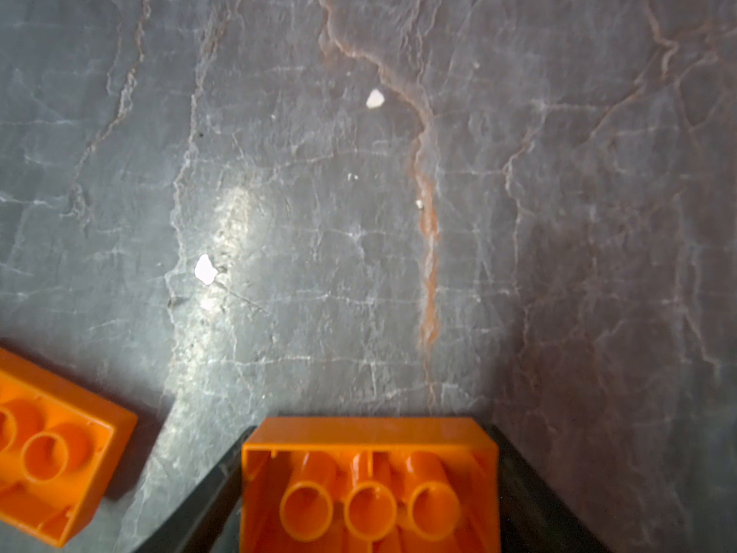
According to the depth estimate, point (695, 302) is 0.11 meters from the camera.
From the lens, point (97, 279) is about 0.10 meters away.
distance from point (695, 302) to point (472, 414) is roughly 0.08 meters
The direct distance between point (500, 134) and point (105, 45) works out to 0.14 meters.
